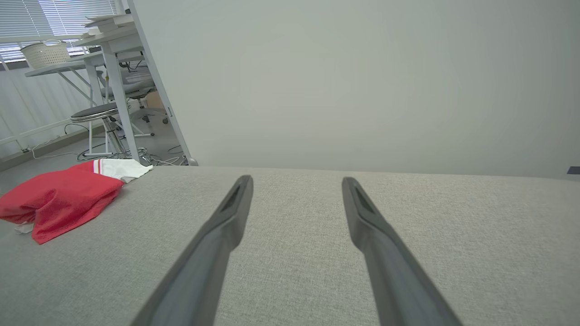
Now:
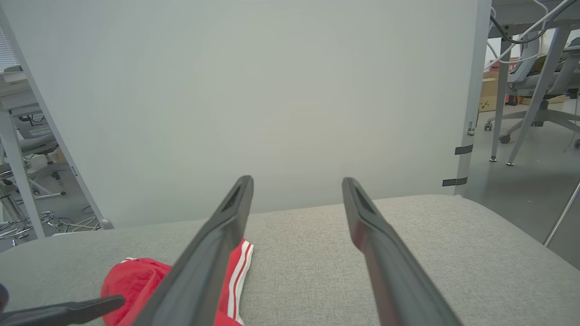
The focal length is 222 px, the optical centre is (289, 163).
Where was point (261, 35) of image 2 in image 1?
out of view
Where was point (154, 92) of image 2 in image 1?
[248, 36]
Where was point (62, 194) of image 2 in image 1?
[152, 135]
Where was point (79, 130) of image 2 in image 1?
[176, 74]
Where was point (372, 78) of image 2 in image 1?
[513, 25]
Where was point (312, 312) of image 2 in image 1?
[434, 281]
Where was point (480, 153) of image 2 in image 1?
out of view
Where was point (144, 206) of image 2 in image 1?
[226, 151]
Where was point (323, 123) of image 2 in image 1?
[432, 79]
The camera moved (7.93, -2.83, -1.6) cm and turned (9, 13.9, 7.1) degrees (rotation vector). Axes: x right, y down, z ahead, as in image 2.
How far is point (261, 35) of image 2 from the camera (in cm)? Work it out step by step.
In image 1: out of view, so can't triangulate
Depth by eye ≈ 51.2 cm
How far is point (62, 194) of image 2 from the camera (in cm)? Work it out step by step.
In image 1: (152, 135)
Lens distortion: too large to triangulate
Depth by eye ≈ 187.9 cm
